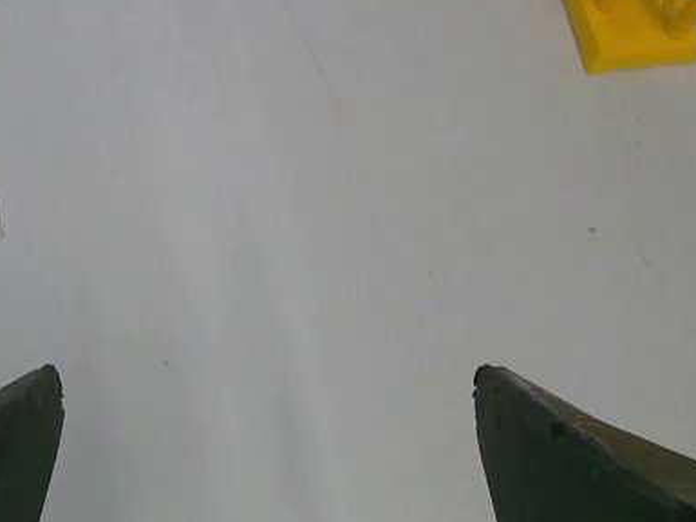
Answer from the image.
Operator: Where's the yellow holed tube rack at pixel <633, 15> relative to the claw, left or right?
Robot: right
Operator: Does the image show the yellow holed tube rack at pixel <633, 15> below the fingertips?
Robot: no
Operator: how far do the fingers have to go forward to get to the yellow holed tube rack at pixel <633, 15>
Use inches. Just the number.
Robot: 13.4
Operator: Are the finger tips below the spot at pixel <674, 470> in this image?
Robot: no
